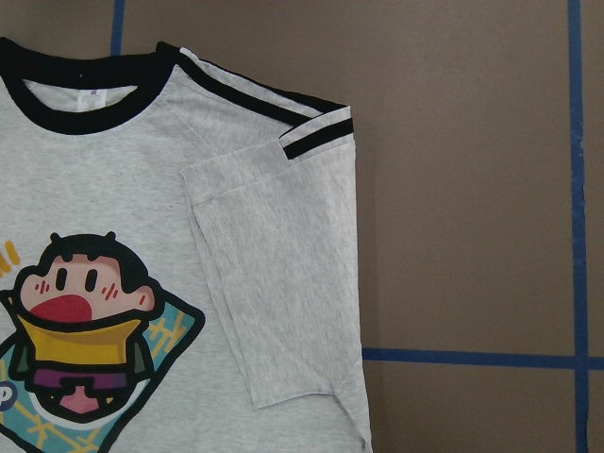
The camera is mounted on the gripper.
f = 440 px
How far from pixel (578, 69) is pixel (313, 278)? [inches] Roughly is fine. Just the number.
11
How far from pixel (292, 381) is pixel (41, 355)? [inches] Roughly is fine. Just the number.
9
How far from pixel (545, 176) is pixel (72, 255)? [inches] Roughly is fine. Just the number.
16
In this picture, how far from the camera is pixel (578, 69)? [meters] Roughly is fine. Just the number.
0.36
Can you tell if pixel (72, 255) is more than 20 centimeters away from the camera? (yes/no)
Yes
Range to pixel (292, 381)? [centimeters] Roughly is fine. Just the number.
35
